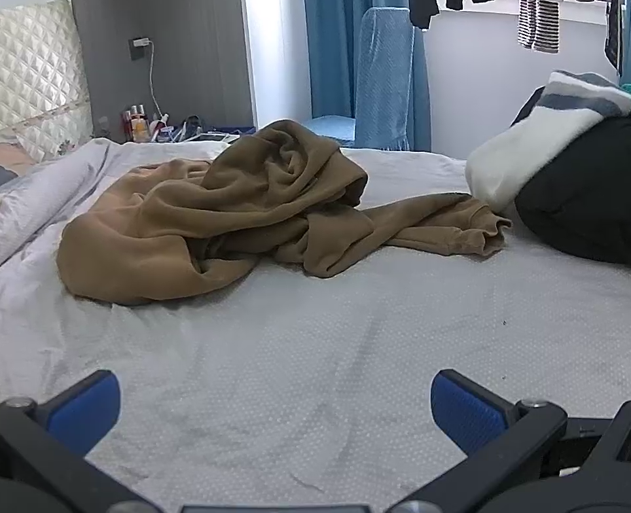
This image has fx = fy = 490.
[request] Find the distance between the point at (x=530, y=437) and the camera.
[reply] It's about 3 in away.
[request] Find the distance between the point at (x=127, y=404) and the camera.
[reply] It's about 15 in away.
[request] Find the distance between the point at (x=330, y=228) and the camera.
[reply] It's about 23 in away.
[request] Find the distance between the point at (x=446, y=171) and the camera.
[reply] It's about 36 in away.
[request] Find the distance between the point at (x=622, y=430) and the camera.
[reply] It's about 3 in away.
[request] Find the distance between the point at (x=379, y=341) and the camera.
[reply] It's about 18 in away.
